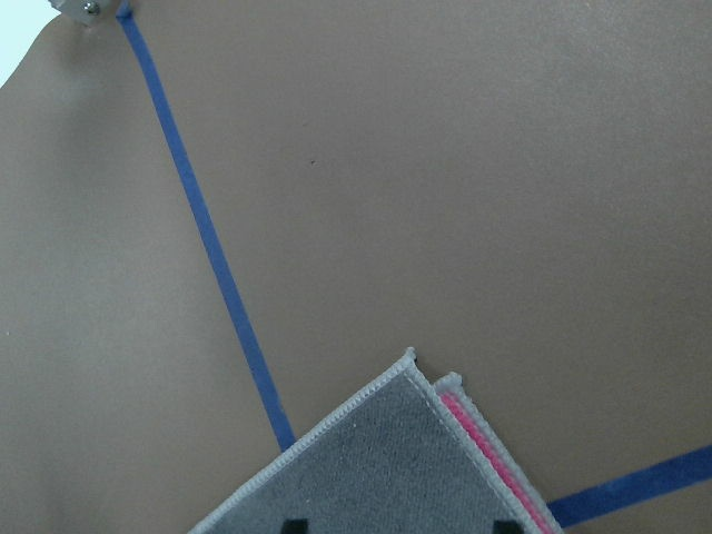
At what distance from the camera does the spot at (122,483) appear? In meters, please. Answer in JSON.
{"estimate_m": 0.296}
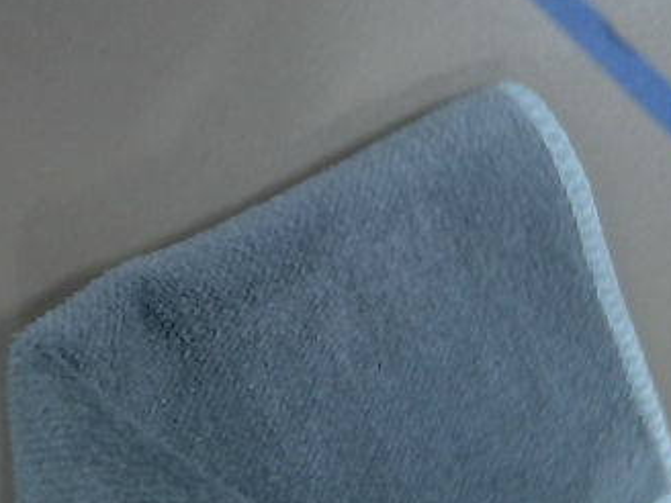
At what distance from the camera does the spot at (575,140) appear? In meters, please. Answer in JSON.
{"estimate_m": 0.242}
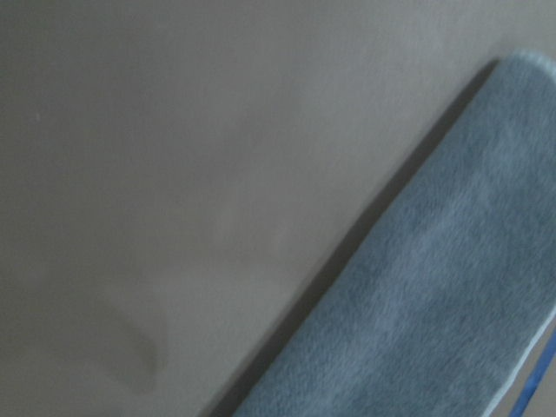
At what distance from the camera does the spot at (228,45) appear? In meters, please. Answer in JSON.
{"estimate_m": 0.160}
